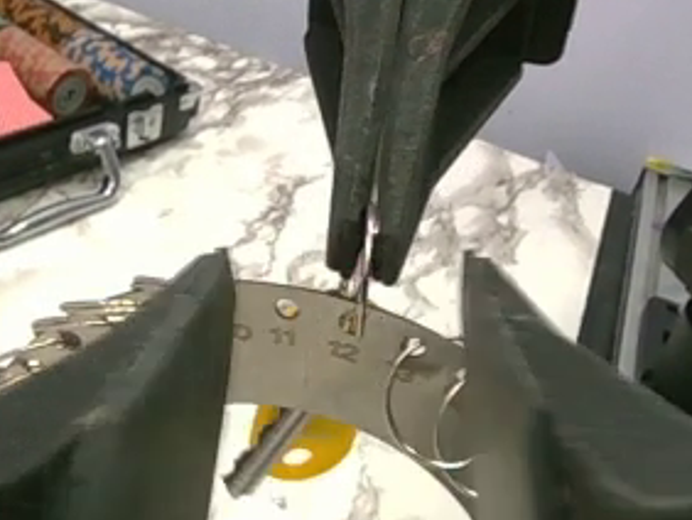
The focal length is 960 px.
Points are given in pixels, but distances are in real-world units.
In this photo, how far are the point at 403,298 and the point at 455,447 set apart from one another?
1.350 ft

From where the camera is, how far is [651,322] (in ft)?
1.973

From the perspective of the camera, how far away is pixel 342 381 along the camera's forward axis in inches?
6.40

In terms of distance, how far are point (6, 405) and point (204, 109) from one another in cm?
63.4

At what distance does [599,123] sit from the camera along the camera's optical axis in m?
0.790

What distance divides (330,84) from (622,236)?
1.729 ft

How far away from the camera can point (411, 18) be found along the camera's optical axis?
0.548 feet

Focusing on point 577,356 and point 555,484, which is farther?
point 577,356

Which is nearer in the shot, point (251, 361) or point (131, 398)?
point (131, 398)

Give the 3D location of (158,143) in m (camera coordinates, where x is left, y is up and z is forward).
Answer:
(0.127, 0.080, 0.652)

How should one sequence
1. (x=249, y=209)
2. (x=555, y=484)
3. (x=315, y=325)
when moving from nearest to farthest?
(x=555, y=484) → (x=315, y=325) → (x=249, y=209)

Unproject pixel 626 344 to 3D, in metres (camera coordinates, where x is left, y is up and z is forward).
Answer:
(-0.171, -0.051, 0.586)

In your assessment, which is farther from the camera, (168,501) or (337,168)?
(337,168)

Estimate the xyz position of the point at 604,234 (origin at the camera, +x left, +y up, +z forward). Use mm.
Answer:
(-188, 19, 691)

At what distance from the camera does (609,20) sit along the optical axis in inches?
29.28

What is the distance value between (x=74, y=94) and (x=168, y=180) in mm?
82

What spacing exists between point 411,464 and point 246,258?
167 millimetres

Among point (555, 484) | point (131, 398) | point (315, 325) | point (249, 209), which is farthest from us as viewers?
point (249, 209)

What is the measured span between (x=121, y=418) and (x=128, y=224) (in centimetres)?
49.7

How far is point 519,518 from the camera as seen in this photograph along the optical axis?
0.265ft

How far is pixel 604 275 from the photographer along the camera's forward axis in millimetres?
644

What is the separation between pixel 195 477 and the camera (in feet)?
0.375

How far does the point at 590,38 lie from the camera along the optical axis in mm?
756
